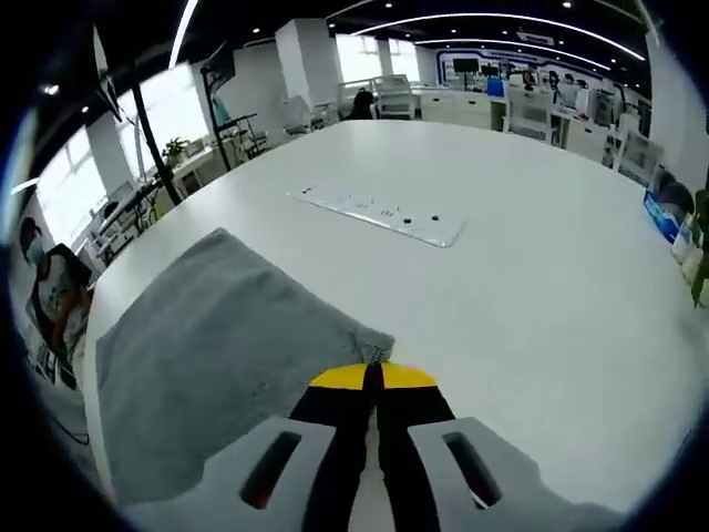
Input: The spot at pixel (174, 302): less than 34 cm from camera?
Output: yes
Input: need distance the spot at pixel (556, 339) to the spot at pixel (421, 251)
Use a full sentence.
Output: The spot at pixel (421, 251) lies at a distance from the spot at pixel (556, 339) of about 15.7 cm.
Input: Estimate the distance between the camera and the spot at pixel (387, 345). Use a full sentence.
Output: Looking through the camera, the spot at pixel (387, 345) is about 16.0 cm away.
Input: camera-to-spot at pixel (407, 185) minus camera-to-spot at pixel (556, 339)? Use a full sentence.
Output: The spot at pixel (407, 185) is farther from the camera than the spot at pixel (556, 339) by 21.0 cm.
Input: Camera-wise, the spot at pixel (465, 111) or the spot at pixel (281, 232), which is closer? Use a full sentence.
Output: Comparing the spot at pixel (465, 111) and the spot at pixel (281, 232), the smaller distance from the camera belongs to the spot at pixel (281, 232).
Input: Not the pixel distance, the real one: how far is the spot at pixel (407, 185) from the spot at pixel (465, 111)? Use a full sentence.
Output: The real-world distance between the spot at pixel (407, 185) and the spot at pixel (465, 111) is approximately 224.4 cm.
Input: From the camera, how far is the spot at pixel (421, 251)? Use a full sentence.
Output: The z-distance from the camera to the spot at pixel (421, 251) is 23.3 cm.
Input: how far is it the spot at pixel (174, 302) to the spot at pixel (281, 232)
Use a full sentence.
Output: Measured in 3D, the distance from the spot at pixel (174, 302) to the spot at pixel (281, 232) is 17.9 cm.
